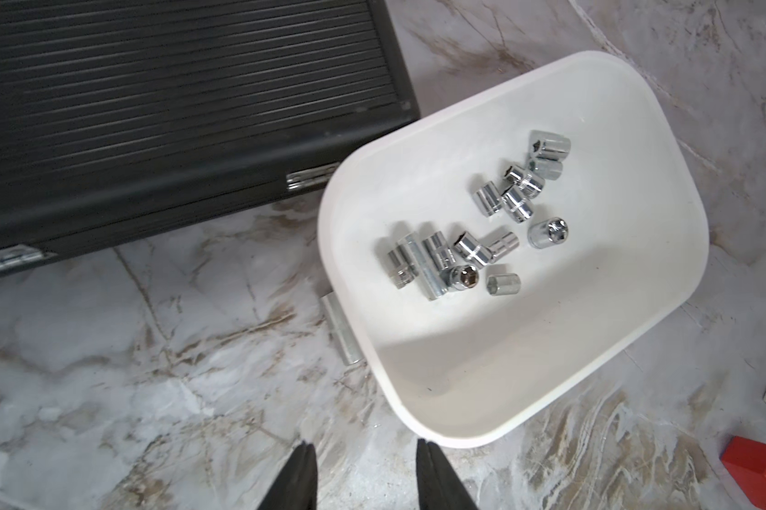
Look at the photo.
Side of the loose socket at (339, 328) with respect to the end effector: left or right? From what I can see, left.
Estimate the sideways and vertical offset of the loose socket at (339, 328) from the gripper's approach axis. It's 19 mm left and 29 mm down in the gripper's frame.
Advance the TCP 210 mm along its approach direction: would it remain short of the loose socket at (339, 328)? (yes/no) No.
